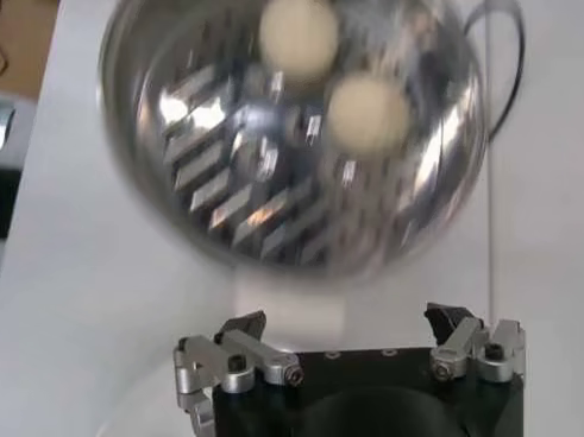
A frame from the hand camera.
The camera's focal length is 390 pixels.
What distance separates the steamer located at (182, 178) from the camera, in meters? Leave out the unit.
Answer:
0.350
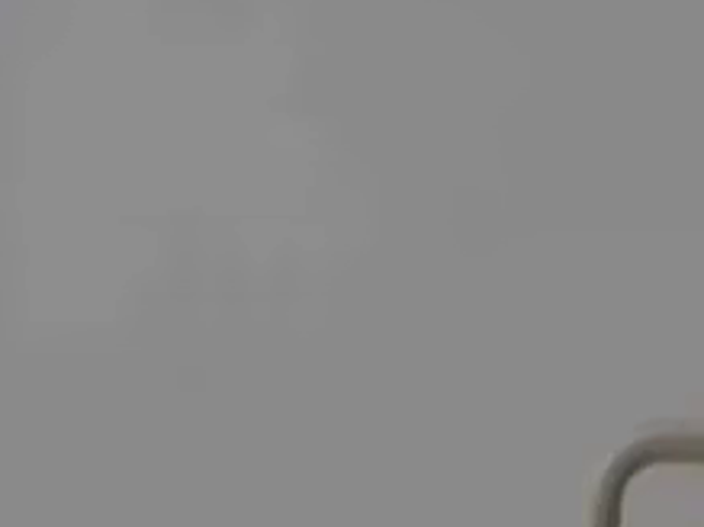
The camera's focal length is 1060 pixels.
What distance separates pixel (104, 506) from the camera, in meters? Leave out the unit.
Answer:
0.537
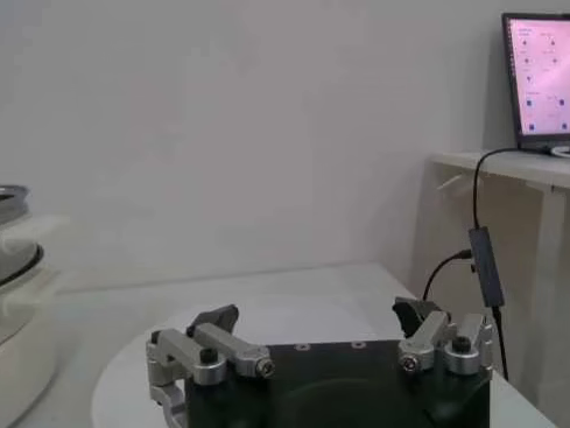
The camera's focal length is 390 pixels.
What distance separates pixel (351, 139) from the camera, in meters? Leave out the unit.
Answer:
0.764
